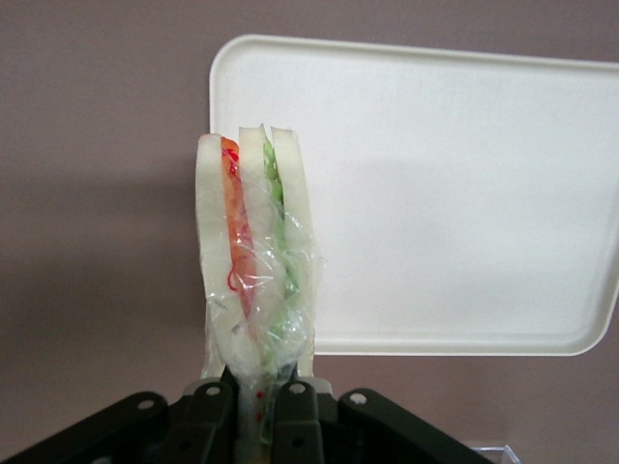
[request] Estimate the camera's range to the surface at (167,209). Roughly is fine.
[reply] The camera is 13 inches from the surface at (167,209).
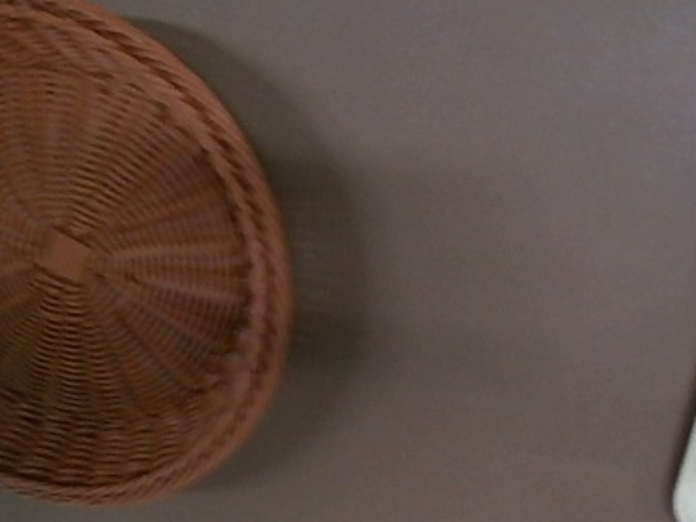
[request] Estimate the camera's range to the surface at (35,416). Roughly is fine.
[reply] The camera is 20 inches from the surface at (35,416).
